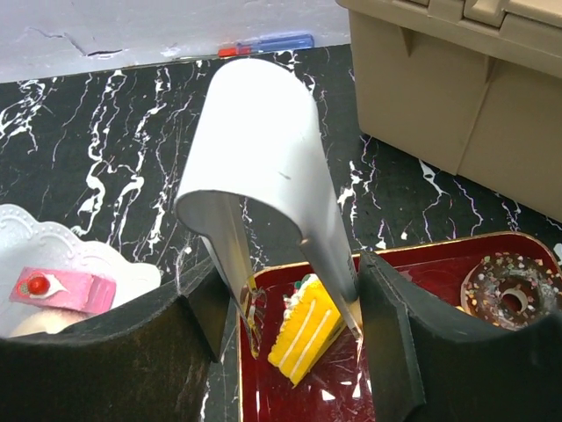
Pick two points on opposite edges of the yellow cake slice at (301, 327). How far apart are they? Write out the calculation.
Real size ≈ 3.9 cm
Edge pixels: (284, 312), (326, 349)
Size in pixels = sqrt((326 - 284)^2 + (349 - 312)^2) = 56 px
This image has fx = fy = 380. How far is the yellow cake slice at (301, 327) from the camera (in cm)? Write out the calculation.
Distance = focal length * real size / size in pixels = 380 * 3.9 / 56 = 26.5 cm
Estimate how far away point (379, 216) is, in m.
0.33
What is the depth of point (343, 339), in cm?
28.3
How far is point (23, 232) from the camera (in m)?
0.34
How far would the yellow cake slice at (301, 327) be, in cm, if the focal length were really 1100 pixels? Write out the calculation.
Distance = focal length * real size / size in pixels = 1100 * 3.9 / 56 = 76.6 cm
